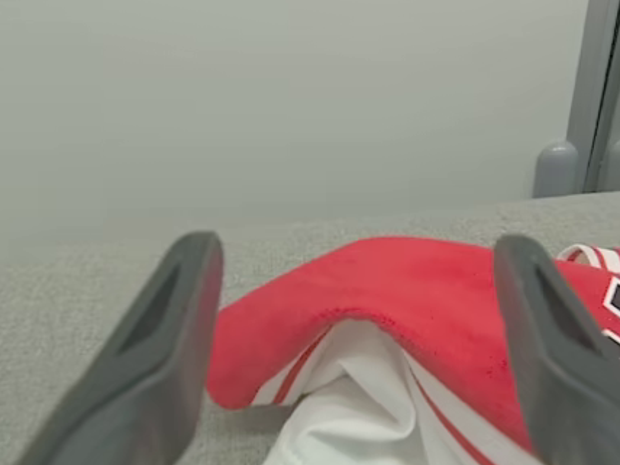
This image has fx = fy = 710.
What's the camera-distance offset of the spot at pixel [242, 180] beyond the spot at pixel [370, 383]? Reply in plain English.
Just about 45.8 cm.
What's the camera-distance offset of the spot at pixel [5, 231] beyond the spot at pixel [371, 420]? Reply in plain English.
Just about 48.1 cm.
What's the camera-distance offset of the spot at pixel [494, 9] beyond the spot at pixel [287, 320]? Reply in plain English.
Just about 36.7 cm.
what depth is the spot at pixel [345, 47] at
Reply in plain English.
Estimated at 60.1 cm.
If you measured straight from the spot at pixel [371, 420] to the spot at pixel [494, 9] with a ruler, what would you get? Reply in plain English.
Straight line: 46.3 cm.
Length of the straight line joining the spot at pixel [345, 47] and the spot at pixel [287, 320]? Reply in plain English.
My estimate is 42.7 cm.
